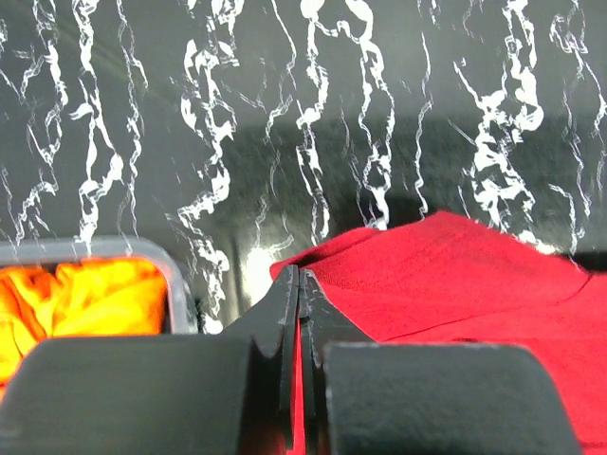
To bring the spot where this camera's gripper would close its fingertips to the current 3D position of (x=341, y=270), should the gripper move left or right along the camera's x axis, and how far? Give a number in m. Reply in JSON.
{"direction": "right", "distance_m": 0.033}

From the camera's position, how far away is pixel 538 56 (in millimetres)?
322

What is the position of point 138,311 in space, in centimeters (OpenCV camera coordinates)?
(-14.7, 7.1, 32.6)

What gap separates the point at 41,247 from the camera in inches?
10.94

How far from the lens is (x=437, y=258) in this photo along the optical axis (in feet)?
1.038

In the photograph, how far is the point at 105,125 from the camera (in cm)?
35.9

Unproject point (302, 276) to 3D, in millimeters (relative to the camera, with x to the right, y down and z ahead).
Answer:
(-1, 16, 134)

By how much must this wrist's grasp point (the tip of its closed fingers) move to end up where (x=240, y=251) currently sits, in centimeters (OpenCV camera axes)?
(-6.0, 0.1, 20.5)

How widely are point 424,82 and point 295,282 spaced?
27.9cm

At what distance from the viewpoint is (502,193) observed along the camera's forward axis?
1.086ft

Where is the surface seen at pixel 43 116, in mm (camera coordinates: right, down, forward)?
(-260, -114, 364)

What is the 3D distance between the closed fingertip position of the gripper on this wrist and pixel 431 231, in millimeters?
205

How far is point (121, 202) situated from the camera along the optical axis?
36.2 cm

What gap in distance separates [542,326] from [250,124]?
31.6 centimetres

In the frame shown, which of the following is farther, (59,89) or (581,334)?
(59,89)

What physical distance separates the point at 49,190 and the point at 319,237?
275 mm

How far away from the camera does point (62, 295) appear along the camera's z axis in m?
0.320

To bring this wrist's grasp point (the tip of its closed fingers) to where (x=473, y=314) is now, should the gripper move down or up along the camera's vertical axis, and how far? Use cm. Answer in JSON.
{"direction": "down", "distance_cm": 5.3}

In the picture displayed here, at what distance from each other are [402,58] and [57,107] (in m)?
0.336

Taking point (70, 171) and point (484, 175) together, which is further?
point (70, 171)

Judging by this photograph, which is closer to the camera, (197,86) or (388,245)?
(388,245)

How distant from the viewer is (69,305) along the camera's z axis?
0.320m

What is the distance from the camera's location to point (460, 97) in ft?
1.080

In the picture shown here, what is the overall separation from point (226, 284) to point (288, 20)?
0.835 ft

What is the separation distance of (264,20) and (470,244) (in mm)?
275
